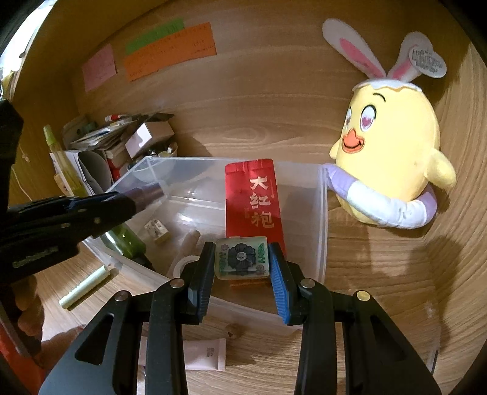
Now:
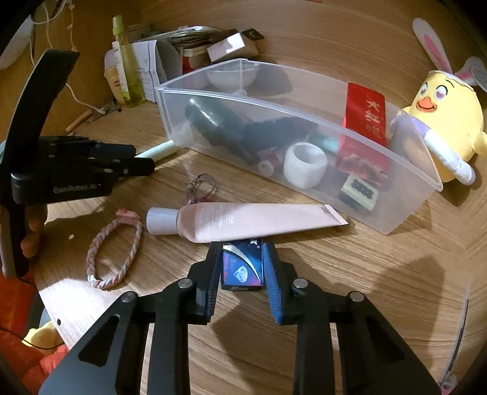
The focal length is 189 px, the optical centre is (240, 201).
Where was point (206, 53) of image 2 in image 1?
[125, 150]
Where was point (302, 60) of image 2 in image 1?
[215, 128]
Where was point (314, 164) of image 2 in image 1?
hidden
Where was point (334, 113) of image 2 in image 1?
hidden
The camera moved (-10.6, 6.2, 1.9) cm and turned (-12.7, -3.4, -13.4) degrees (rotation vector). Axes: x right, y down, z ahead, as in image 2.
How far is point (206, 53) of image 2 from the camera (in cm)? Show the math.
Same point in image 1: (125, 150)
Lens distortion: too large to triangulate
Depth by eye ≈ 27.1 cm
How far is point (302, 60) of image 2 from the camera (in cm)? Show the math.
Same point in image 1: (215, 128)
Lens distortion: too large to triangulate
Depth by eye ≈ 26.9 cm
